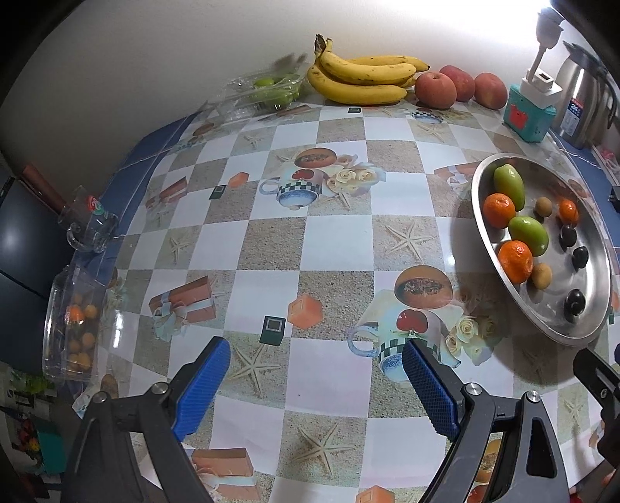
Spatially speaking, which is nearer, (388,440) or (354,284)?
(388,440)

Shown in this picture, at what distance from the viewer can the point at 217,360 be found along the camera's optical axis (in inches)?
3.76

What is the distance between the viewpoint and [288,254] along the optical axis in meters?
0.229

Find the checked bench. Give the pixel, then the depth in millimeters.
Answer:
(271, 240), 240 millimeters

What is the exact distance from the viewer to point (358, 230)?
0.226m

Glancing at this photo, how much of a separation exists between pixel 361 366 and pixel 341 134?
11.35 inches

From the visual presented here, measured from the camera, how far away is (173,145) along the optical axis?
1.316 ft

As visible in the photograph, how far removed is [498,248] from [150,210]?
1.576 ft

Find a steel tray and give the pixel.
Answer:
(593,310)

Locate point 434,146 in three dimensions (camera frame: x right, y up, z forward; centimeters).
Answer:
(16.0, 16.7, 25.3)

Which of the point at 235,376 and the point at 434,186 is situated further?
the point at 434,186

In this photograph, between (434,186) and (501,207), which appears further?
(434,186)

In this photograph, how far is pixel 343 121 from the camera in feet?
0.988

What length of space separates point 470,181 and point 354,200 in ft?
0.485

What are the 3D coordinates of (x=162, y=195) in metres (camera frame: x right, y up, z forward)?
(-0.250, 0.127, 0.321)

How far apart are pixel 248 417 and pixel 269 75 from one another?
0.586 m

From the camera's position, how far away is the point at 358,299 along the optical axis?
0.199 metres

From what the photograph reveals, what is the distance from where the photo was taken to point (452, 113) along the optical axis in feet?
0.928

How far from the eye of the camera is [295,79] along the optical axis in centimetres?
30.6
